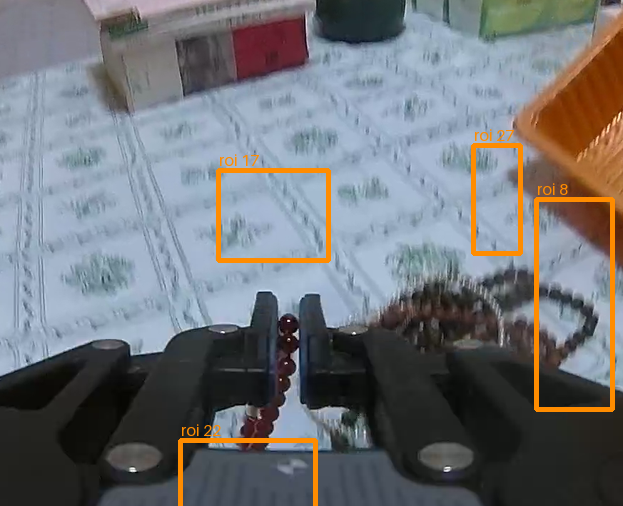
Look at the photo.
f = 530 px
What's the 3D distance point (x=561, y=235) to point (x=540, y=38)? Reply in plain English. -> I get 0.381 m.
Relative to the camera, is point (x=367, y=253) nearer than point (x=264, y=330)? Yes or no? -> No.
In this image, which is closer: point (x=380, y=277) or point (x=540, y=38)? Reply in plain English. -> Closer: point (x=380, y=277)
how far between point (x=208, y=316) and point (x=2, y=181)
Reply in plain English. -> About 0.256 m, straight-line.
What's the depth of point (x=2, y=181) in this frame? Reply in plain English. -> I'd say 0.405 m.
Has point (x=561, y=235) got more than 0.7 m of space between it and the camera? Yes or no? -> No.
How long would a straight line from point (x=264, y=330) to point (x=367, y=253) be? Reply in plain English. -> The distance is about 0.218 m.
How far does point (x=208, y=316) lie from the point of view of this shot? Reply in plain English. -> About 0.292 m from the camera.
